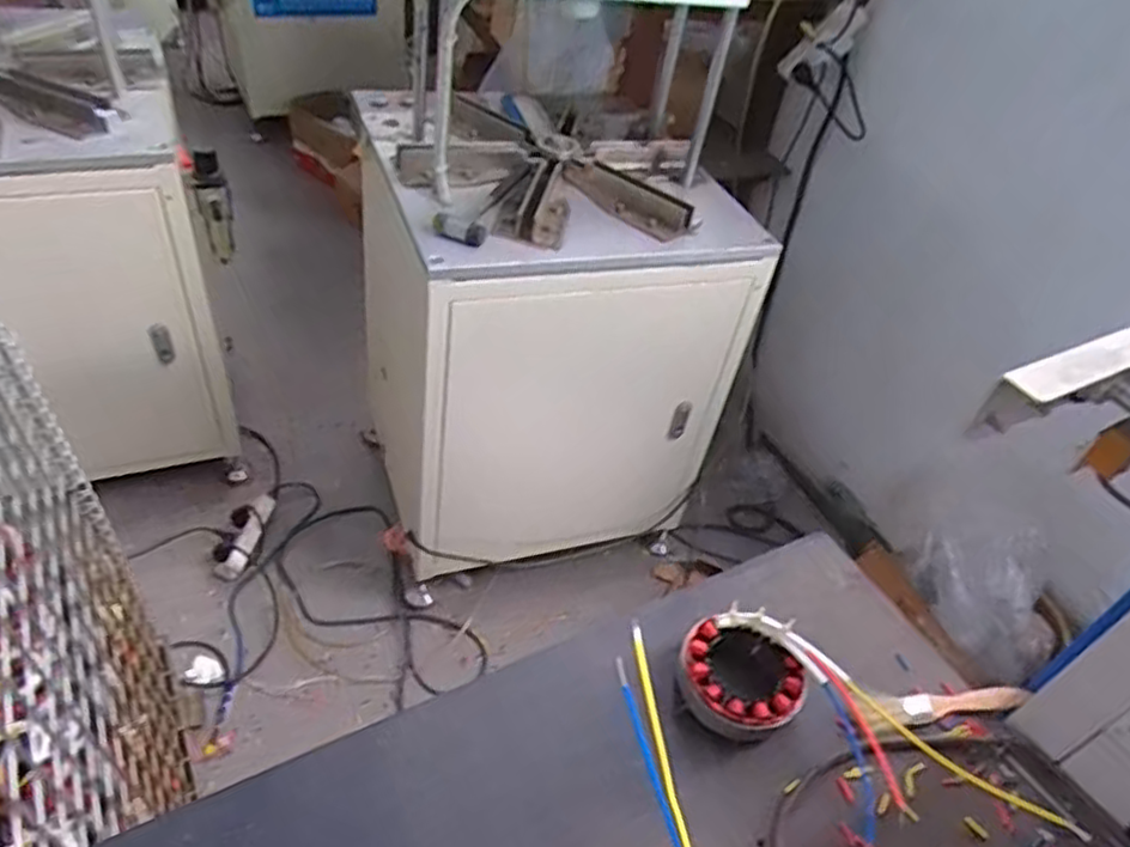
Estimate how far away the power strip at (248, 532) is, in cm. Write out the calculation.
Opposite edges: (267, 492), (225, 580)
Real size ~ 19.6 cm
Size in pixels = sqrt((267 - 225)**2 + (580 - 492)**2) = 98 px
Focal length ~ 780 px
Distance from the camera = focal length * real size / size in pixels = 780 * 19.6 / 98 = 156.0 cm
